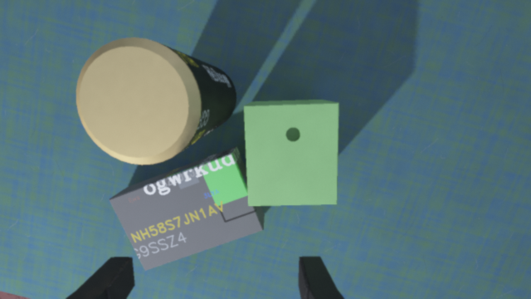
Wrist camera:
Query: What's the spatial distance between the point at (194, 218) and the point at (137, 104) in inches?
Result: 5.5 in
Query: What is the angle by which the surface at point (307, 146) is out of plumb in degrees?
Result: 90°
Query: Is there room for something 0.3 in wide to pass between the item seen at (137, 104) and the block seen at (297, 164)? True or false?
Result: True
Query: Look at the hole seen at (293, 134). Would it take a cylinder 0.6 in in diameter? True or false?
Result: False
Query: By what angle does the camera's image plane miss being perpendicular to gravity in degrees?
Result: 11°
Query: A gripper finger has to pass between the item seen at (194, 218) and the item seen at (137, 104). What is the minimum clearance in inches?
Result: 0.9 in
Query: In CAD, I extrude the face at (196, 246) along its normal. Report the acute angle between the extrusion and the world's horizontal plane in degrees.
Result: 90°
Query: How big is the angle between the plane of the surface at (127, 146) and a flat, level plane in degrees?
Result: 0°
